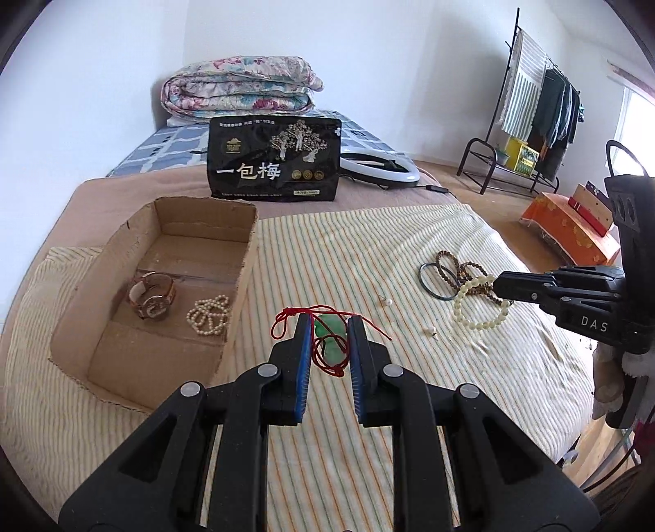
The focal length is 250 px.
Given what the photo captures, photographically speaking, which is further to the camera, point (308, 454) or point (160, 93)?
point (160, 93)

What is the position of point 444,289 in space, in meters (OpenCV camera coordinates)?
(0.163, 0.044, 0.325)

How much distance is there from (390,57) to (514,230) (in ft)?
4.678

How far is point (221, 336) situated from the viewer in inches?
8.81

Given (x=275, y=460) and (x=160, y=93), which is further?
(x=160, y=93)

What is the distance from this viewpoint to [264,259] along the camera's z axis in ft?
1.047

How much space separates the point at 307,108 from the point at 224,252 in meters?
1.028

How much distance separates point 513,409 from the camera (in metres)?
0.192

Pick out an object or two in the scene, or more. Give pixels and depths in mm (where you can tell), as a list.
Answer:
- green jade pendant [330, 341]: 122 mm
- cardboard box [242, 278]: 221 mm
- black snack bag [274, 157]: 408 mm
- pearl bracelet [207, 316]
- brown-strap watch [151, 295]
- clothes rack [532, 119]

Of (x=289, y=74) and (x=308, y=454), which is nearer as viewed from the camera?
(x=308, y=454)

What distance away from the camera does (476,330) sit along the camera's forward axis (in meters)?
0.279

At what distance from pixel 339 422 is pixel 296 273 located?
182 millimetres

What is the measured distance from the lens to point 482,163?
1.962 metres

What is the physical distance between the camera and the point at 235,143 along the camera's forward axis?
378mm

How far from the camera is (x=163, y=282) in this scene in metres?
0.250

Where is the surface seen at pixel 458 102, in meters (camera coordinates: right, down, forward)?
(1.089, -1.305, 1.608)

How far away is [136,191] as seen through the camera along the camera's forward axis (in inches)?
16.01

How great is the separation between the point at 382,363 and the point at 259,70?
116.6 centimetres
